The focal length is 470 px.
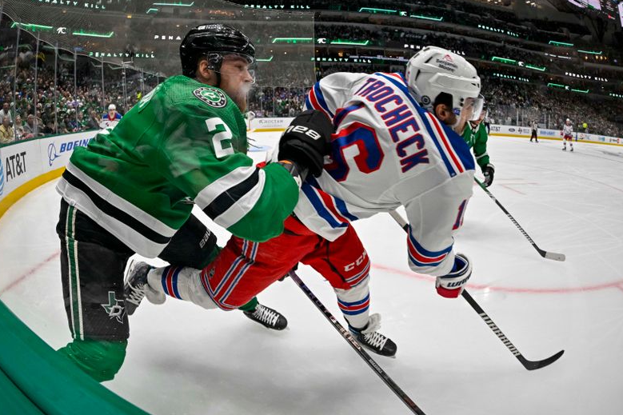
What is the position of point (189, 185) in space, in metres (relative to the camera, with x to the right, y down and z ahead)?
(-0.25, -0.05, 0.95)

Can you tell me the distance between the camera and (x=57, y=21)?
4.13 meters

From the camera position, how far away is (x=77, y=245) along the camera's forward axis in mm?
1175

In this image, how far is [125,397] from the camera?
2.57 ft

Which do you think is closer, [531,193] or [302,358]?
[302,358]

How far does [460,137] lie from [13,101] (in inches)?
94.6

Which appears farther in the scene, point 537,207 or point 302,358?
point 537,207

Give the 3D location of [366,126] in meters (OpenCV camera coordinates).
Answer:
(0.17, -0.25, 1.45)

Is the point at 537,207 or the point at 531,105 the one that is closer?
the point at 537,207

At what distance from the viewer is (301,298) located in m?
2.49

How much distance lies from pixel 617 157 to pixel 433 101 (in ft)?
41.6

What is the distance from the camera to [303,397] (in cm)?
159

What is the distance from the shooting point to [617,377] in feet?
5.90

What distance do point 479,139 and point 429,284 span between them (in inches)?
73.4

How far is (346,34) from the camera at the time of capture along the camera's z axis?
22.8m

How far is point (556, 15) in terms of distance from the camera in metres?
31.2

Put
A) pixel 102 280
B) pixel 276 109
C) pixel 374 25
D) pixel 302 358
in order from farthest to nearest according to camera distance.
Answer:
pixel 374 25, pixel 276 109, pixel 302 358, pixel 102 280

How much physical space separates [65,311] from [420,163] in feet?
3.33

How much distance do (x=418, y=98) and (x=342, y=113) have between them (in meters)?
0.28

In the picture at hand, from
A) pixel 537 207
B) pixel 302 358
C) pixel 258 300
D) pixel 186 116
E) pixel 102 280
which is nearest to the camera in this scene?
pixel 186 116

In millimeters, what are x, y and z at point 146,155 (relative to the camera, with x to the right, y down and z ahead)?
(-365, -115, 1034)

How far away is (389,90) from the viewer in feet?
5.03

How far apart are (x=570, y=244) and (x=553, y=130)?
16.2m
